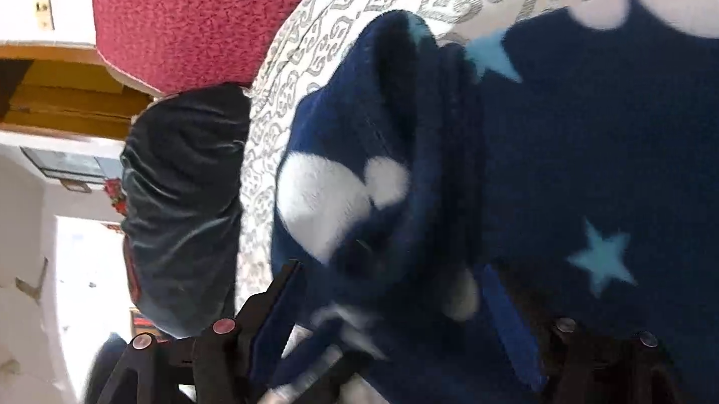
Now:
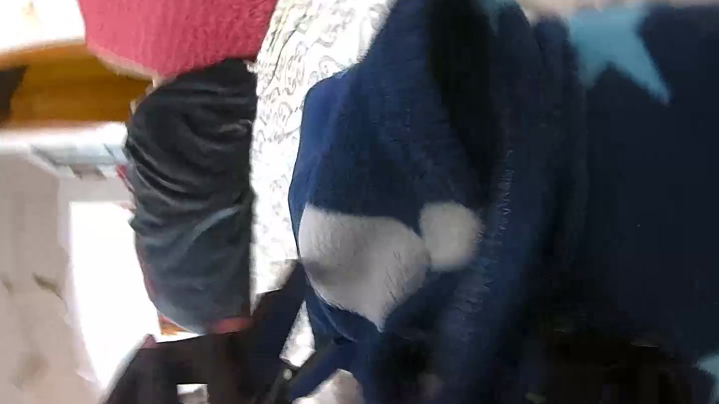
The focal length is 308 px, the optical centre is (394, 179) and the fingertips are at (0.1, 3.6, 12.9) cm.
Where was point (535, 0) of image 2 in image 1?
[458, 32]
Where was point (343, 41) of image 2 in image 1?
[327, 71]
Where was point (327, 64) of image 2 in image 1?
[313, 89]
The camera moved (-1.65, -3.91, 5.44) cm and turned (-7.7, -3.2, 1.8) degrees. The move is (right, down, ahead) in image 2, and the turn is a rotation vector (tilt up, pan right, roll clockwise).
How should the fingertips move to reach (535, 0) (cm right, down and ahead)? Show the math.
Match in image 1: (458, 32)
Lens distortion: too large to triangulate
Depth ≈ 12.2 cm
Right of the camera ≈ 7.0 cm
Down from the camera ≈ -8.9 cm
From the fingertips = (right, down, depth) - fingertips = (7.0, -8.9, 12.2) - (0.1, 3.6, 12.9) = (6.9, -12.5, -0.7) cm
Between the fingers? no
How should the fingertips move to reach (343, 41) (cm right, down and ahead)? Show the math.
Match in image 1: (327, 71)
Lens distortion: too large to triangulate
Depth ≈ 26.9 cm
Right of the camera ≈ -4.9 cm
Down from the camera ≈ -13.1 cm
From the fingertips = (right, down, depth) - fingertips = (-4.9, -13.1, 26.9) - (0.1, 3.6, 12.9) = (-5.0, -16.7, 14.0) cm
Between the fingers? no
